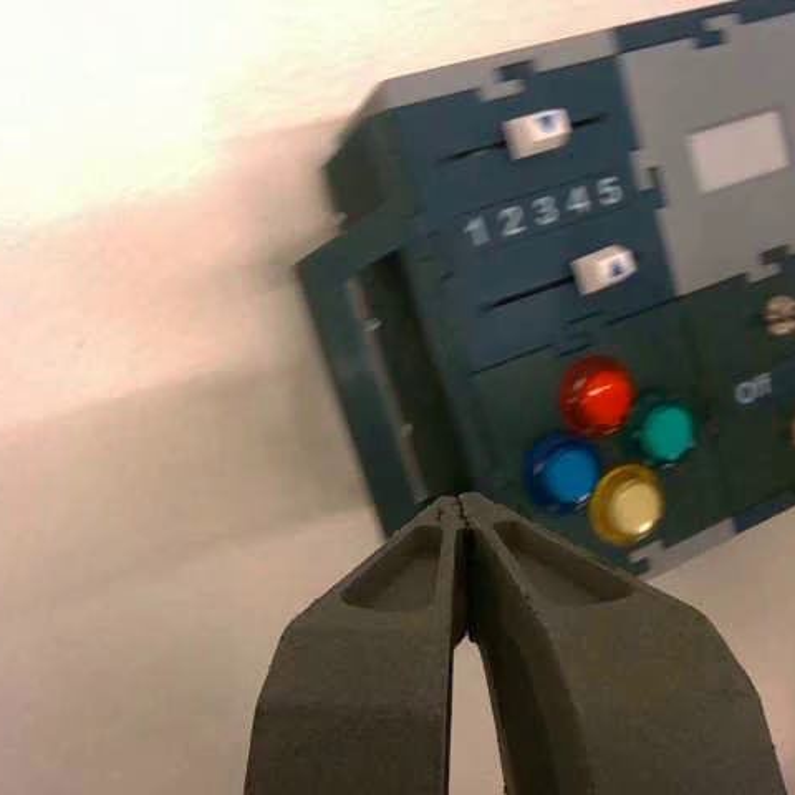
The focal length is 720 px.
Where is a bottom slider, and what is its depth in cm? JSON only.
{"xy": [603, 270], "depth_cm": 26.6}
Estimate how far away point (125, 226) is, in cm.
30.6
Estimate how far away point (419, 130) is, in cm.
25.4
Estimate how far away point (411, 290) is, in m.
0.261
